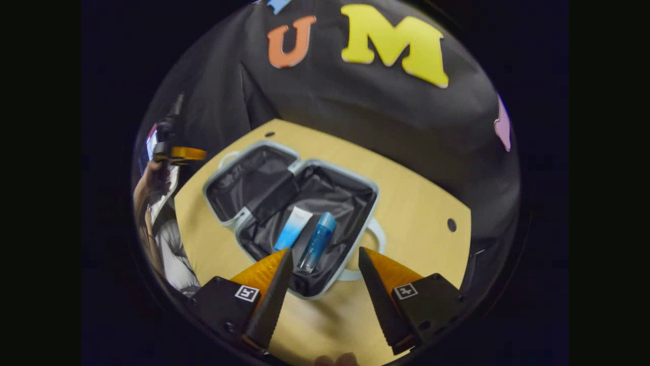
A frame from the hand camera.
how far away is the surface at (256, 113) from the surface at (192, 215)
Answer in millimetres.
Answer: 598
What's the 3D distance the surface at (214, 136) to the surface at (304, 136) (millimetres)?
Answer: 634
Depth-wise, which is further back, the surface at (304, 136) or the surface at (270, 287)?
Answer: surface at (304, 136)
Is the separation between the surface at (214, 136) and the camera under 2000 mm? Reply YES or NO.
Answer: YES.
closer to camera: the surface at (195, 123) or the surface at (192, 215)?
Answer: surface at (192, 215)
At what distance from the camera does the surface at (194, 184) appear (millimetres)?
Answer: 475
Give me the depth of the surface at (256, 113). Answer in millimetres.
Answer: 665
